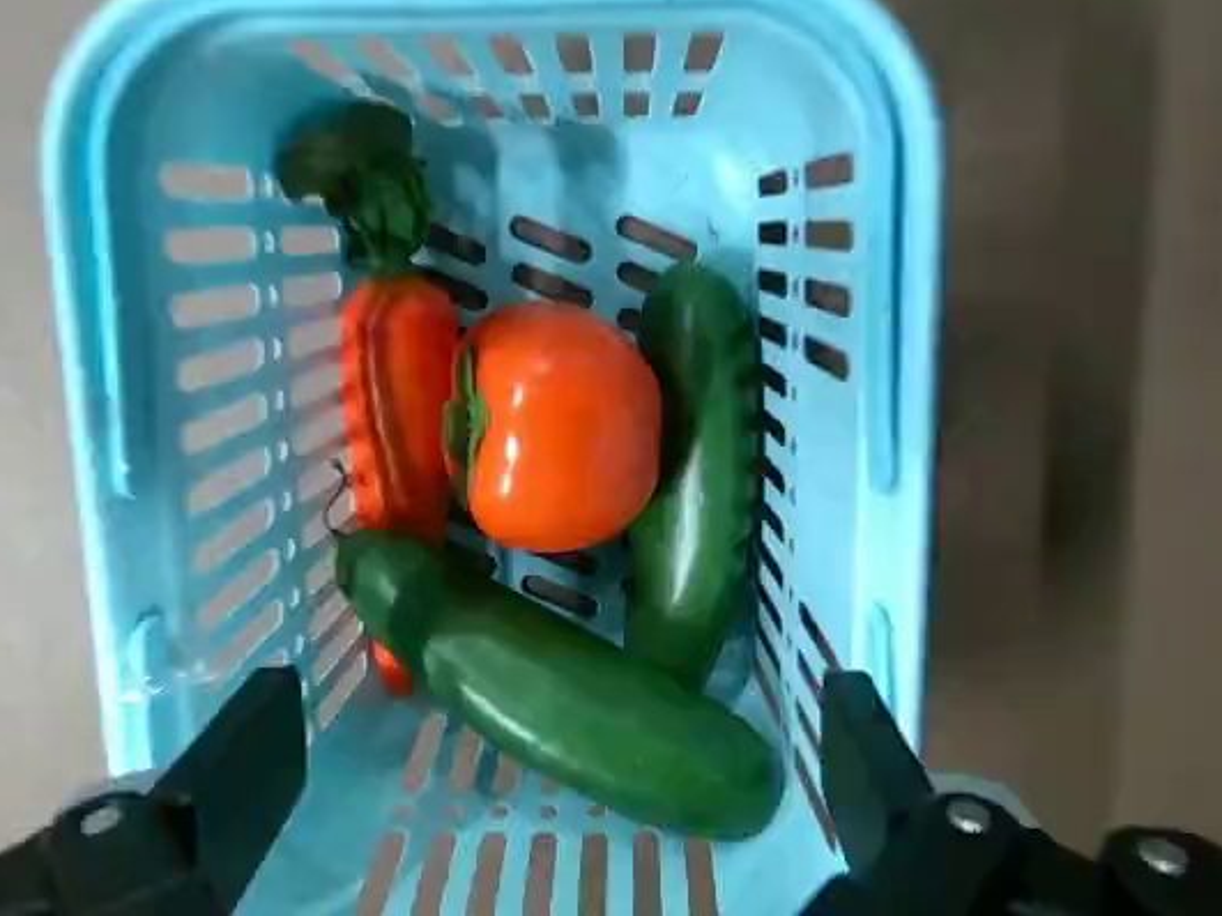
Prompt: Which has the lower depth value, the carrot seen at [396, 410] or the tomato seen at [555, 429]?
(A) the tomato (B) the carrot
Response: (A) the tomato

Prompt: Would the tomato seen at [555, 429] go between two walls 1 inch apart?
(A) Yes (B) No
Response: (B) No

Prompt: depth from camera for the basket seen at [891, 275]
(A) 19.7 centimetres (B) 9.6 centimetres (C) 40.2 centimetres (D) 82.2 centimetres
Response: (A) 19.7 centimetres

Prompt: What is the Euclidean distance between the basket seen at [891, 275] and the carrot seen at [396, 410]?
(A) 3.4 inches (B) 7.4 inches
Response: (B) 7.4 inches

